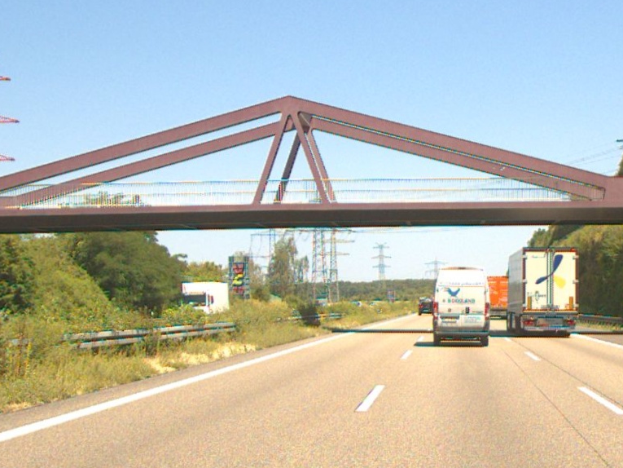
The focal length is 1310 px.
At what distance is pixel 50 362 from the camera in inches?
964

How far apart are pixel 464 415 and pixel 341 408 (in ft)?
7.19

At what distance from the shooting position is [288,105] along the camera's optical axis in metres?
67.8

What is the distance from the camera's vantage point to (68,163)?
68.7 metres

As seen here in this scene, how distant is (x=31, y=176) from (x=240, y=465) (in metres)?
58.0

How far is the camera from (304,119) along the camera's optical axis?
7140cm

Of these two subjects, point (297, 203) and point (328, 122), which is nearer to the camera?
point (297, 203)

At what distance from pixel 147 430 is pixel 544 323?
44968mm

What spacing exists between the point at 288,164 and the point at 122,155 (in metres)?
10.1

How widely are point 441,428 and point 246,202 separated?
5204cm

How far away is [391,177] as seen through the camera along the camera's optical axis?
67160mm

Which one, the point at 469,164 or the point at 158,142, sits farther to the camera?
the point at 469,164

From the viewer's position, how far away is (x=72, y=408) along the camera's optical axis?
1946 centimetres

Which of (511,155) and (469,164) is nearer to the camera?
(511,155)

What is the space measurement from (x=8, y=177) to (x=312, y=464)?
5854cm

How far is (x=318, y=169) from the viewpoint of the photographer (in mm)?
67647

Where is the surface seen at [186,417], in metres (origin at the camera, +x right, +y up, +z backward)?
(-1.65, -2.34, -17.74)

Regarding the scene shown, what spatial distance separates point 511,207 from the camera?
66256 mm

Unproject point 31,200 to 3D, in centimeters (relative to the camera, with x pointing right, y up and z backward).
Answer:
(-1545, 175, -7572)

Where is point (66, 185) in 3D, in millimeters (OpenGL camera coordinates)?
(-13525, 2515, -75552)

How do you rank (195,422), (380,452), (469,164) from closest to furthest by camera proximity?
1. (380,452)
2. (195,422)
3. (469,164)

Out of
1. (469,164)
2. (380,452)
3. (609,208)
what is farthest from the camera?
(469,164)

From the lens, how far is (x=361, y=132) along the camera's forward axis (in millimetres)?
74016
